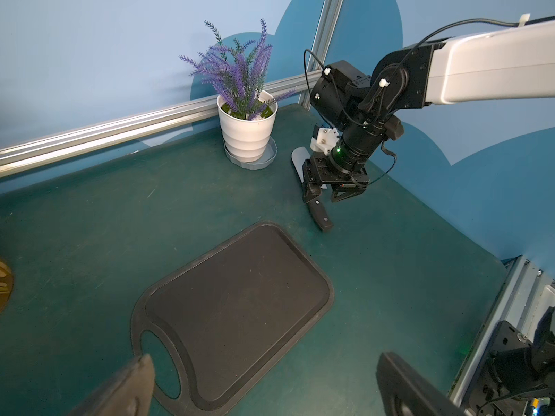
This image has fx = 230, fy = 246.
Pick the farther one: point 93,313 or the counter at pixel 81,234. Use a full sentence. Comparing point 93,313 with the counter at pixel 81,234, the object at greater depth is the counter at pixel 81,234.
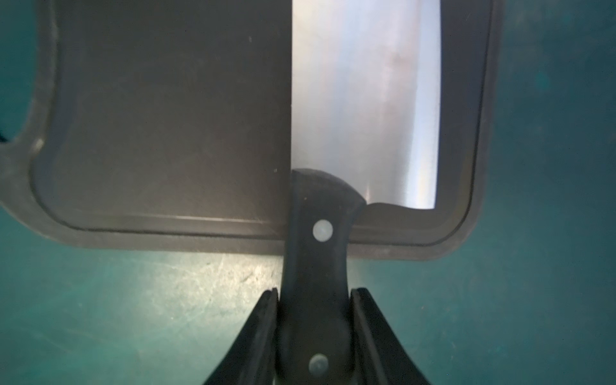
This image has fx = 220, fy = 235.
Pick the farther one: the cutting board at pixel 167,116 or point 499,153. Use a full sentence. Comparing the cutting board at pixel 167,116 with point 499,153, the object at greater depth is point 499,153.
